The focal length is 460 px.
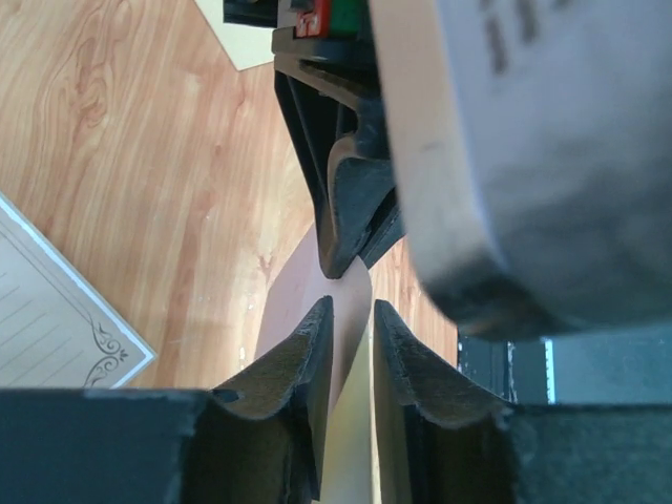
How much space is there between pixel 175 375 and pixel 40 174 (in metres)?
0.179

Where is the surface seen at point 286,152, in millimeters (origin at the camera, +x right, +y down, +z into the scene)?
(-47, -93, 431)

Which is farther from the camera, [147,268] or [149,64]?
[149,64]

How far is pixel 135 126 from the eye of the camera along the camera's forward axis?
381 mm

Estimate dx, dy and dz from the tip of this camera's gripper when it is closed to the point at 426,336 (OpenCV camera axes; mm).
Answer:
(83, 64, 291)

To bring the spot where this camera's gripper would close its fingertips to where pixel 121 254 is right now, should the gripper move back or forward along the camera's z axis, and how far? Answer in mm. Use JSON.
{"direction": "forward", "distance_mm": 201}

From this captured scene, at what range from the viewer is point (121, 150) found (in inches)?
14.62

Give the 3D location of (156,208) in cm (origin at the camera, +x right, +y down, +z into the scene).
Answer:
(-14.3, -3.5, 37.0)

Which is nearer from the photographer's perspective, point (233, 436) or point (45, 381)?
point (233, 436)

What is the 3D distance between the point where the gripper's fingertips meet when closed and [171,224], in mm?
264

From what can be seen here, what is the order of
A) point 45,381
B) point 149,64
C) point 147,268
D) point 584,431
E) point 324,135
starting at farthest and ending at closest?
point 149,64 → point 147,268 → point 45,381 → point 324,135 → point 584,431

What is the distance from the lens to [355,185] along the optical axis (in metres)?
0.113

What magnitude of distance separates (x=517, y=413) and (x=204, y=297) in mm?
354

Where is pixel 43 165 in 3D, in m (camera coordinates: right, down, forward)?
(-0.217, -0.064, 0.345)

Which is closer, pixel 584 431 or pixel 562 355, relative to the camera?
pixel 584 431

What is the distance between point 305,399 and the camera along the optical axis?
7.5cm

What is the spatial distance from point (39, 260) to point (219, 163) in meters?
0.156

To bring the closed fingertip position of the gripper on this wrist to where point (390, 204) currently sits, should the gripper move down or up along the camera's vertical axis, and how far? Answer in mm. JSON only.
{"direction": "up", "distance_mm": 33}

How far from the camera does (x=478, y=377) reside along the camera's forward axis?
0.450m

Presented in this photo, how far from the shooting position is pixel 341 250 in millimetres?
150

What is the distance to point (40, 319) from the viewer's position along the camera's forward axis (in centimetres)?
31.6

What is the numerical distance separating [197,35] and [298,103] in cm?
34.7

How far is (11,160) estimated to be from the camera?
0.338 meters

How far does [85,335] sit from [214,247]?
0.371 ft

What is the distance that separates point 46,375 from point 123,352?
48 mm

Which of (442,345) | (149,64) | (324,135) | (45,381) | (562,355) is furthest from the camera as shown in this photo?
(562,355)

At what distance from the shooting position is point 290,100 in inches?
6.05
